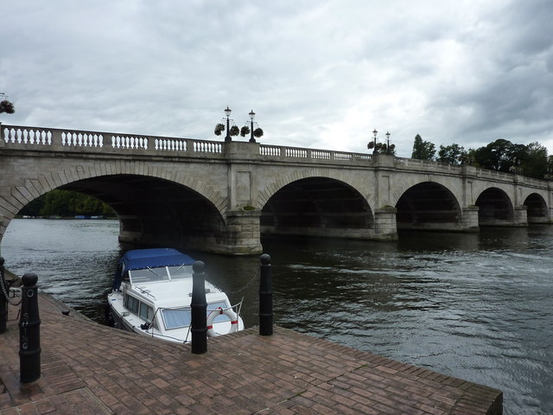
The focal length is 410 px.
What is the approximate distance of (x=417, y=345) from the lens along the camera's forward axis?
9.74m

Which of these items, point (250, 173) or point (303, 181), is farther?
point (303, 181)

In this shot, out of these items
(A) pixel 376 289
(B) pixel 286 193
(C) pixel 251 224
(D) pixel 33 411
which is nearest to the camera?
(D) pixel 33 411

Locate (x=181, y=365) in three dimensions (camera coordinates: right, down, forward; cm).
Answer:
(-126, 209, 542)

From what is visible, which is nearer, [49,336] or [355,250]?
[49,336]

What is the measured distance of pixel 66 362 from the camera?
18.2 feet

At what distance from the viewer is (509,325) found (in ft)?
36.7

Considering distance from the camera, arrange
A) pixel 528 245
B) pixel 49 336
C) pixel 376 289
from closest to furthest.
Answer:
1. pixel 49 336
2. pixel 376 289
3. pixel 528 245

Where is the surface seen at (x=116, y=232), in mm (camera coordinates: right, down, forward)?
(-23020, 3537, 58781)

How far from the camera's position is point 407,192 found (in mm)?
46312

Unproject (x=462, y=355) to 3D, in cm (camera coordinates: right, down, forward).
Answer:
(412, 328, 906)

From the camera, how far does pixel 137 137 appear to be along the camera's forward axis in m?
21.7

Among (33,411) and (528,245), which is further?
(528,245)

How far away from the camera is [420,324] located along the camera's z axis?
1137 cm

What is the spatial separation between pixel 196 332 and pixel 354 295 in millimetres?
10168

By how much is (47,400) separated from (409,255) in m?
24.1

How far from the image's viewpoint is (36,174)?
1862cm

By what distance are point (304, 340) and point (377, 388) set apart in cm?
198

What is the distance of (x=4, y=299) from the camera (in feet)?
23.2

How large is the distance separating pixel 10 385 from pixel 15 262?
82.8 feet

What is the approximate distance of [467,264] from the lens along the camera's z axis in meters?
22.1

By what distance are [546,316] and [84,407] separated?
41.2 ft

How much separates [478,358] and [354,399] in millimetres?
5749
